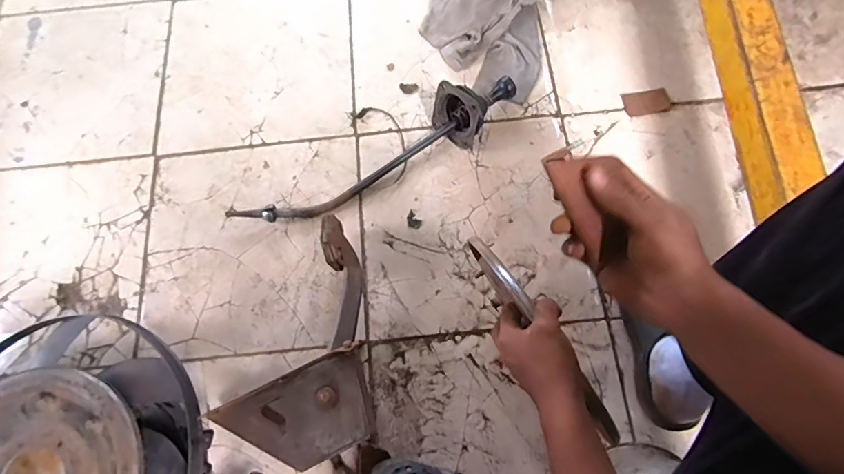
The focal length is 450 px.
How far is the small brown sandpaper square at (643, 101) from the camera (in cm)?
90.0
